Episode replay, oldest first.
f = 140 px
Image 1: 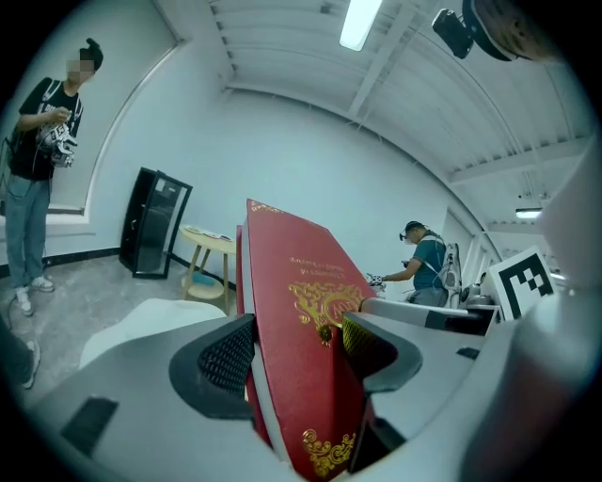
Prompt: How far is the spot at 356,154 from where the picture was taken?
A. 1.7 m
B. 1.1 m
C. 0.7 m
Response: A

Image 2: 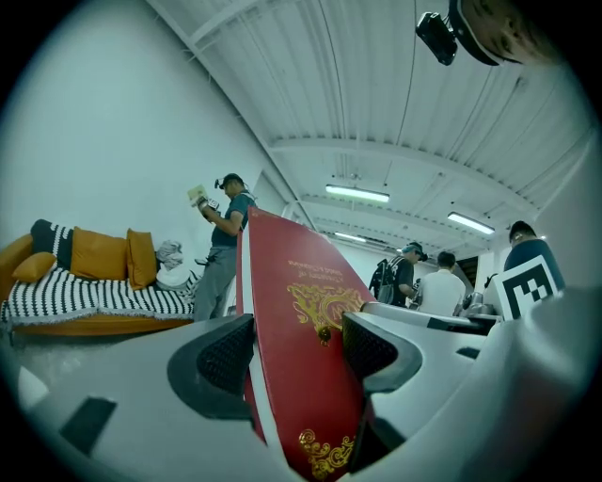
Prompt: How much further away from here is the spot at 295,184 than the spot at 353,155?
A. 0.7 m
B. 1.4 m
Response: B

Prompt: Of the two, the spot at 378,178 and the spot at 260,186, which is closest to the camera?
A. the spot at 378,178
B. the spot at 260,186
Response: A

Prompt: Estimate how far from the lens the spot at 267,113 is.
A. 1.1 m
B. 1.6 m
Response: B

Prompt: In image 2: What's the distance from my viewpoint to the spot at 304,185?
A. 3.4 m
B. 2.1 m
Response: A

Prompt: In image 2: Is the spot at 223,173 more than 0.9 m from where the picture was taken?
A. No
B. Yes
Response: B

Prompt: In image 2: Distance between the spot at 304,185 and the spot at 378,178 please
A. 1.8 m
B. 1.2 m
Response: A

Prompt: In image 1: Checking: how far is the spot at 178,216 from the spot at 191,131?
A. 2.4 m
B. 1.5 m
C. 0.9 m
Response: B

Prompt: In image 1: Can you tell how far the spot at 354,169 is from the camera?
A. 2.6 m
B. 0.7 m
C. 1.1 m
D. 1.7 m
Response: D

